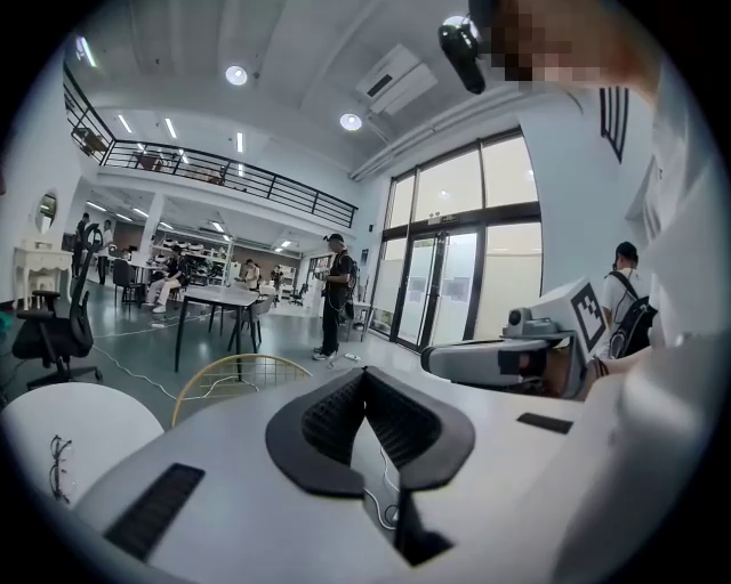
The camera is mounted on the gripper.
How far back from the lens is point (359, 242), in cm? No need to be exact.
~476 cm
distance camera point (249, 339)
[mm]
~2191 mm
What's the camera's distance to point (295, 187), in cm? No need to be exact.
~403 cm
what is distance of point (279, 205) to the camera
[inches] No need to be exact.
~143 in
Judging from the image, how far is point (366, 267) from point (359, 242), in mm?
~888 mm
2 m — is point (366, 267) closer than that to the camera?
No
